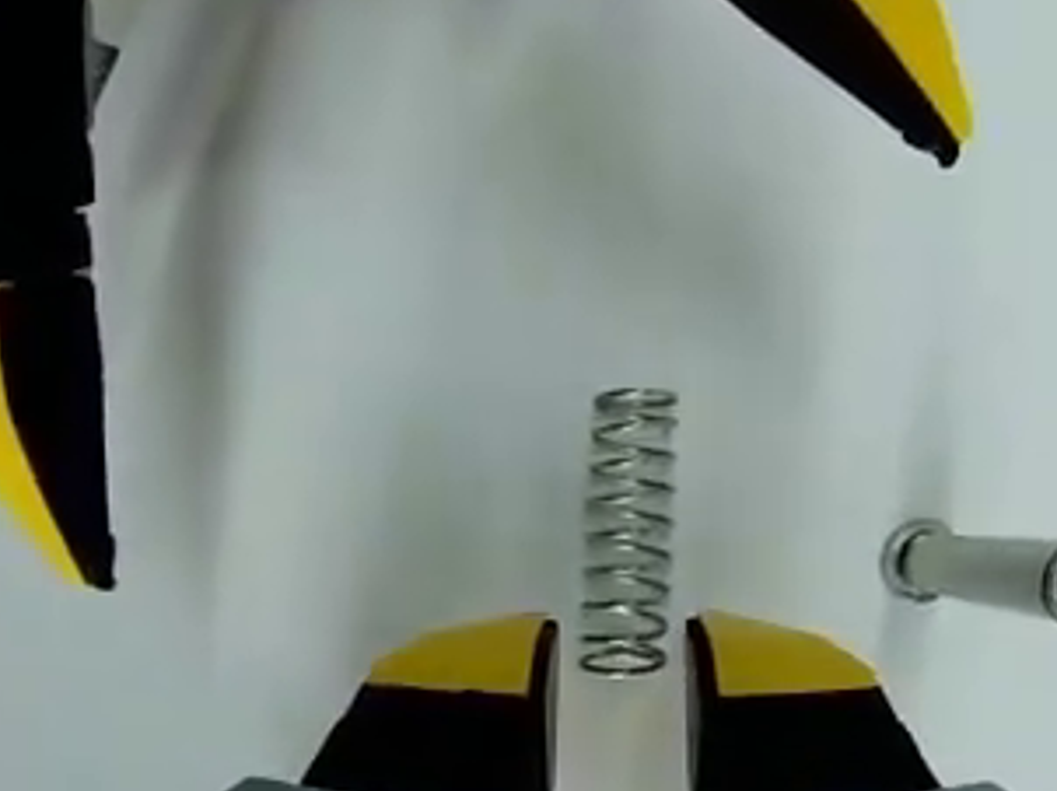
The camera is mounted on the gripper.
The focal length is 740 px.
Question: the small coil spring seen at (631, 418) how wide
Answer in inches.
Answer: 0.6in.

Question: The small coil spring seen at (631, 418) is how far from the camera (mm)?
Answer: 132mm.

